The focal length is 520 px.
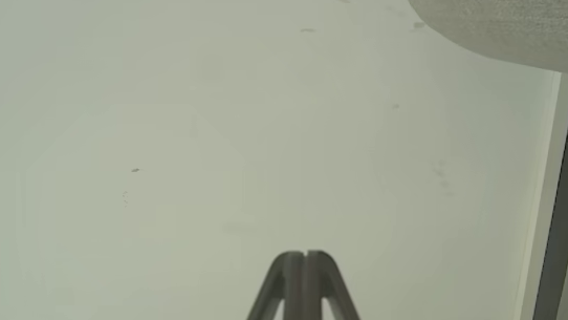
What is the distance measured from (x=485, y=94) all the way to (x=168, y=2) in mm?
379

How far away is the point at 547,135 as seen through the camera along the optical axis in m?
0.656

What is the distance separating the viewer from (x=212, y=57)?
1.984 feet

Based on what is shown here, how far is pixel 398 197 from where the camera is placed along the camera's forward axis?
26.30 inches

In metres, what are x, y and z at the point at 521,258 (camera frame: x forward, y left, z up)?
(0.708, -0.344, -0.139)

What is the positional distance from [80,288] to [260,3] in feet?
1.383

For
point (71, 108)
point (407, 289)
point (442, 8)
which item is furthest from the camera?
point (407, 289)

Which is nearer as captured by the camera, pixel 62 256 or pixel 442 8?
pixel 442 8

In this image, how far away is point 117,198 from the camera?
64.6cm

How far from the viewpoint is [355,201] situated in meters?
0.666

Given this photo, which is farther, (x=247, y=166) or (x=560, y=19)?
(x=247, y=166)

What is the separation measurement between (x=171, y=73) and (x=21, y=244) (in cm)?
28.7

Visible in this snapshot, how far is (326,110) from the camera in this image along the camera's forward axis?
2.067 ft

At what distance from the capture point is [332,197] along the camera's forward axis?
26.08 inches

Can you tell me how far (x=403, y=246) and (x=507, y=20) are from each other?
44.4 centimetres

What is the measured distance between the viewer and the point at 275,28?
600 mm

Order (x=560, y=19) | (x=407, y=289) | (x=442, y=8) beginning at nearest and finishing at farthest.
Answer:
1. (x=560, y=19)
2. (x=442, y=8)
3. (x=407, y=289)

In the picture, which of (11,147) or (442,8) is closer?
(442,8)

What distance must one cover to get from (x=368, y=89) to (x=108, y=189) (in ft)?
1.094

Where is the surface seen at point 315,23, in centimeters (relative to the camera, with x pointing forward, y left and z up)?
(60.1, -3.7, 14.8)

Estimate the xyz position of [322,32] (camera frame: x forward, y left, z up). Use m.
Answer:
(0.603, -0.044, 0.140)

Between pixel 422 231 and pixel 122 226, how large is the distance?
39.3 centimetres

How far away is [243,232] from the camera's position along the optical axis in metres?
0.669
